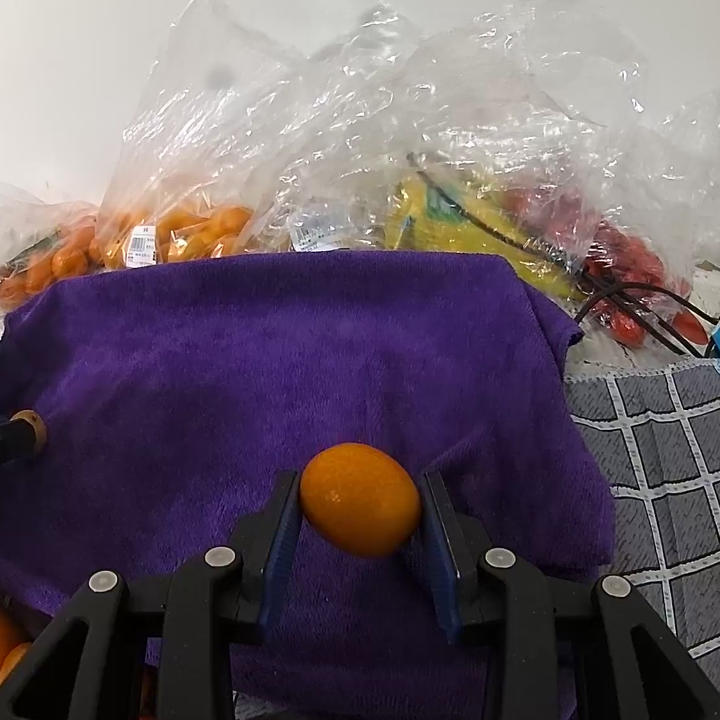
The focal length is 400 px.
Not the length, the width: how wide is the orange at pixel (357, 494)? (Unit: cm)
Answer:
3.4 cm
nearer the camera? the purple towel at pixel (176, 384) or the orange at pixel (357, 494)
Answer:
The orange
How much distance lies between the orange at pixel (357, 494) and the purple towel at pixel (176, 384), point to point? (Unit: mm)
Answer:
142 mm
